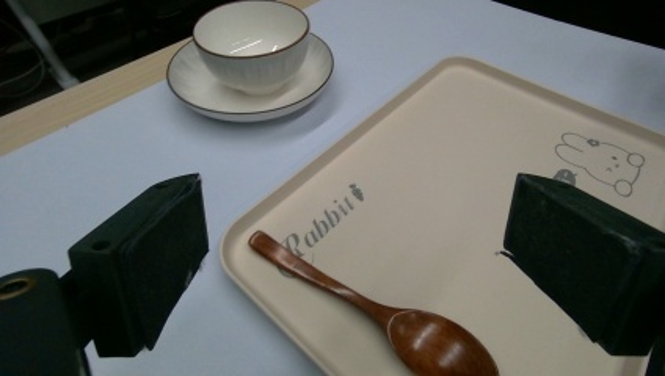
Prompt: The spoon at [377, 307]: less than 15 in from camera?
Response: Yes

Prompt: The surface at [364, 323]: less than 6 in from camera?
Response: No

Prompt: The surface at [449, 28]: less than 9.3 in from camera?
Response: No

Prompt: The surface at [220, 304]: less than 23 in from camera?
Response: Yes

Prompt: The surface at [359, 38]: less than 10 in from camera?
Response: No

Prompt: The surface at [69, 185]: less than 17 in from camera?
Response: Yes

